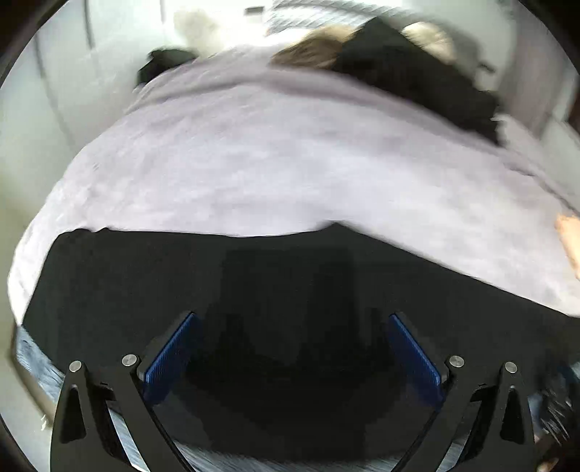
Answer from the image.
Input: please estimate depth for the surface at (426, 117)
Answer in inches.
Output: Looks like 12.8 in.
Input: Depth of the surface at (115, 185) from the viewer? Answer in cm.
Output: 22.5 cm or so.
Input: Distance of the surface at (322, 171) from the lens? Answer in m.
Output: About 0.227 m.
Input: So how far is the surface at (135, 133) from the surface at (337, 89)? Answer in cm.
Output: They're about 38.4 cm apart.
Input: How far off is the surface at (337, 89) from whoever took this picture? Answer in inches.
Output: It's 13.5 in away.
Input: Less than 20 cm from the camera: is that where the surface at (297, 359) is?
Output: Yes.
